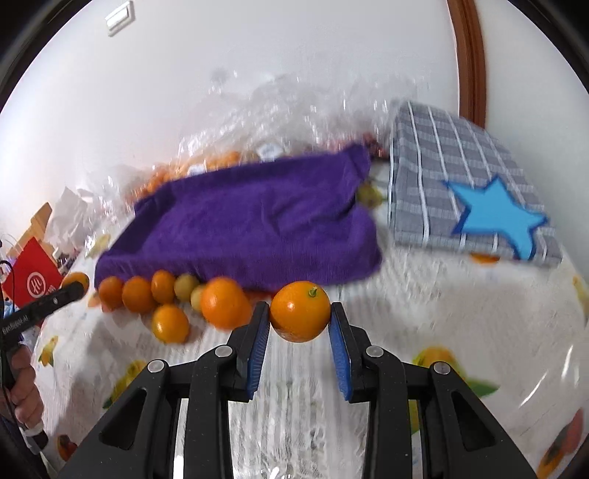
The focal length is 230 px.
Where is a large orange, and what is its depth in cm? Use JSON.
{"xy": [299, 308], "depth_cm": 10.4}
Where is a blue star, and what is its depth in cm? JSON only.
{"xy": [491, 212], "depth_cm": 18.8}
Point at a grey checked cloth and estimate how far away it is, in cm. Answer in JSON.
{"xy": [436, 147], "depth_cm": 27.2}
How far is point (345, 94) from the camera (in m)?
0.282
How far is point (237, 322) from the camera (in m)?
0.161
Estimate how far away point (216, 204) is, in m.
0.324
